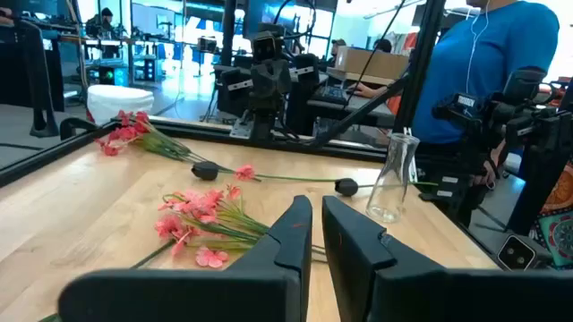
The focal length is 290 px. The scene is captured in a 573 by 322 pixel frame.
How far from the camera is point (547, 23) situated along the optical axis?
2.604ft

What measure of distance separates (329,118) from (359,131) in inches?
10.39

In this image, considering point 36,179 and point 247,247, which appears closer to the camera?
point 247,247

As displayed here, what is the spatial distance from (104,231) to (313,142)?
0.529 meters

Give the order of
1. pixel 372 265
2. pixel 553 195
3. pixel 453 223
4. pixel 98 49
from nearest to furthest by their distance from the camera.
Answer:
1. pixel 372 265
2. pixel 453 223
3. pixel 553 195
4. pixel 98 49

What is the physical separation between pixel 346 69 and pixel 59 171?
212.1 cm

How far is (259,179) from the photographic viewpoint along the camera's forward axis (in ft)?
1.904

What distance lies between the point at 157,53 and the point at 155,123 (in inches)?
162.56

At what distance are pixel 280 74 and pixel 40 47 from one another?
333.9 centimetres

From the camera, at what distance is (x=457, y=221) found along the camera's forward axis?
0.544 meters

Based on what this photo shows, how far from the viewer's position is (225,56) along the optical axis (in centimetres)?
127.8

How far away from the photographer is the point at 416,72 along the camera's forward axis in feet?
2.286

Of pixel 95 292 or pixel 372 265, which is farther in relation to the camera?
pixel 372 265

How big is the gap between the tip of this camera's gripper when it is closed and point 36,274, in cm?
33.7

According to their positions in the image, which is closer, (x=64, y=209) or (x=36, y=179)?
(x=64, y=209)

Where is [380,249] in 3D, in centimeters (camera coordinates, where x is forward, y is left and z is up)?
(6.6, -2.1, -1.9)

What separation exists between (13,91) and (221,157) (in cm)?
409.0

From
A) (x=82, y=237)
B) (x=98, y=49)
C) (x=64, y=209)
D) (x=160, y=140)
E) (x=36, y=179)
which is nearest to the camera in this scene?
(x=82, y=237)

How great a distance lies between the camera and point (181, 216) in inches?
14.96

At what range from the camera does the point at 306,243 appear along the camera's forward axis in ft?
0.235

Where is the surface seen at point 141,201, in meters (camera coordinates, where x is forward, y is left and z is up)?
(0.445, 0.227, -0.057)

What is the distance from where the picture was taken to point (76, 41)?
356.5 cm

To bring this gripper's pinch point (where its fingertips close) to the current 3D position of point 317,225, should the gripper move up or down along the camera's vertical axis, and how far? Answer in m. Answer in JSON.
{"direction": "down", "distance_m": 0.078}

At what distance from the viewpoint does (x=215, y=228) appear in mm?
373

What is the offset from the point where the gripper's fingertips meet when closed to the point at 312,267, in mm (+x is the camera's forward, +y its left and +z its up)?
(256, -19, -111)

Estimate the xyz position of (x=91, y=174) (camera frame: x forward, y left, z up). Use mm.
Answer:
(494, 339, -18)

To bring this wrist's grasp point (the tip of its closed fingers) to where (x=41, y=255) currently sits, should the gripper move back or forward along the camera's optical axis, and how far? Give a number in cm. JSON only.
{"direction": "forward", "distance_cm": 20.6}
